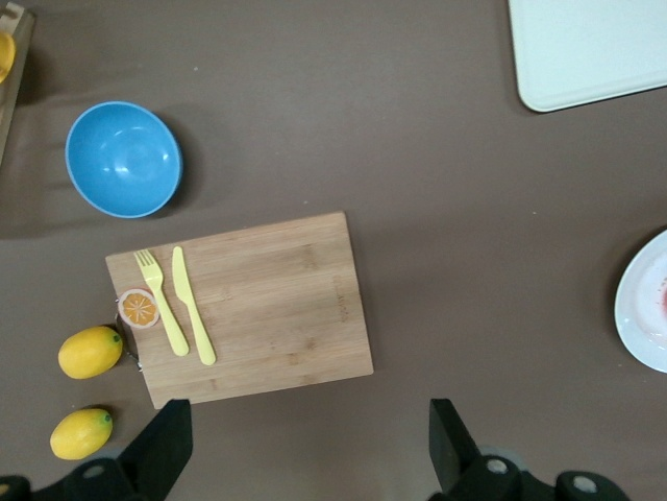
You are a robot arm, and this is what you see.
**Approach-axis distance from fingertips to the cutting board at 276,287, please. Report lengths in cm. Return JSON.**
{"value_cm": 38.6}

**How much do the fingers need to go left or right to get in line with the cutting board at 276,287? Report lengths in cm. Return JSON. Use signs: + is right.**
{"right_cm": -7.2}

